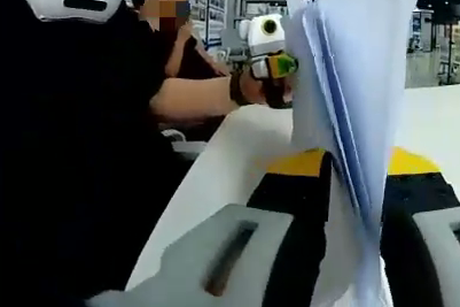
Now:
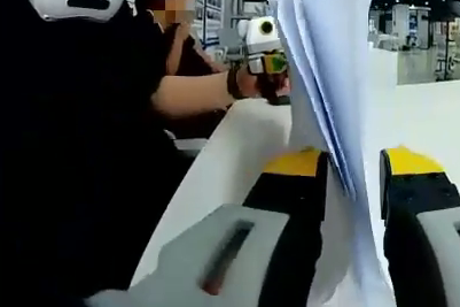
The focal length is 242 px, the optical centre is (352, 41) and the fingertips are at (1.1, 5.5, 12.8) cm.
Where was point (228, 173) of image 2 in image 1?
[229, 174]
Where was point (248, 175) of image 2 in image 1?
[251, 176]
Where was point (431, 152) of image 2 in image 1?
[428, 153]
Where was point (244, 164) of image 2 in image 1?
[246, 166]
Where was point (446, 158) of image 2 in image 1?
[445, 161]
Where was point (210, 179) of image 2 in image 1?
[210, 181]
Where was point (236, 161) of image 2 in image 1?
[237, 163]
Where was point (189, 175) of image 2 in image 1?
[188, 177]
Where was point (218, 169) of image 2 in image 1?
[218, 171]
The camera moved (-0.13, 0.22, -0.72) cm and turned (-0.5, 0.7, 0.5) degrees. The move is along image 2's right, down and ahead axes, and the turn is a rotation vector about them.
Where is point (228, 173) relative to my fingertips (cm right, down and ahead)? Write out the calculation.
Match in image 1: (229, 174)
Lens distortion: too large to triangulate
Depth: about 25.2 cm
Right of the camera: about -16.1 cm
Down from the camera: about 17.1 cm
Offset = (right, down, depth) - fingertips = (-16.1, 17.1, 25.2) - (1.1, 5.5, 12.8) = (-17.2, 11.6, 12.4) cm
Would the fingertips close on that exact spot? no
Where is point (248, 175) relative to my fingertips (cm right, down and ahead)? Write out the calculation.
Match in image 1: (251, 176)
Lens distortion: too large to triangulate
Depth: about 25.5 cm
Right of the camera: about -13.3 cm
Down from the camera: about 17.1 cm
Offset = (right, down, depth) - fingertips = (-13.3, 17.1, 25.5) - (1.1, 5.5, 12.8) = (-14.4, 11.6, 12.7) cm
Would the fingertips close on that exact spot? no
